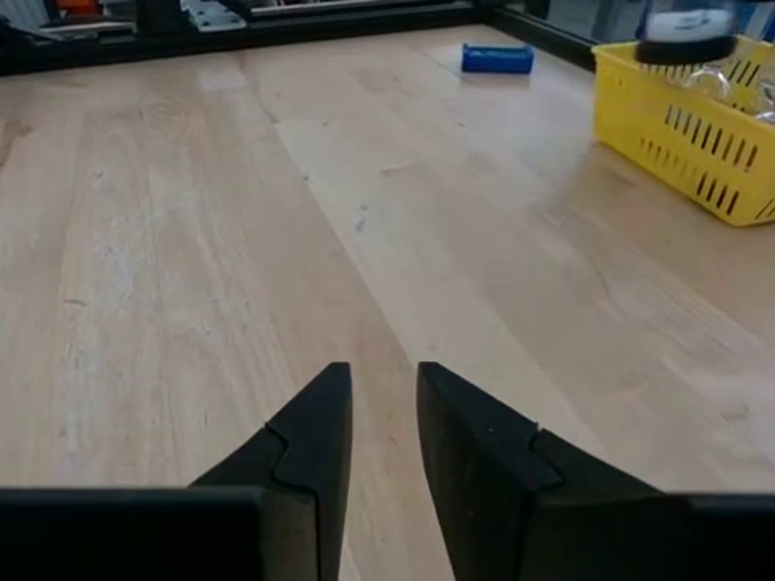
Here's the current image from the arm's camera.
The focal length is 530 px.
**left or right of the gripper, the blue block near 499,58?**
Right

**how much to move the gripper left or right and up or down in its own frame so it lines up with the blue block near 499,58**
13.6 centimetres to the right and 8.5 centimetres up

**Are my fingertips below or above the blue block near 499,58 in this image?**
Below

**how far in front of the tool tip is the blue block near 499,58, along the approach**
41.3 centimetres

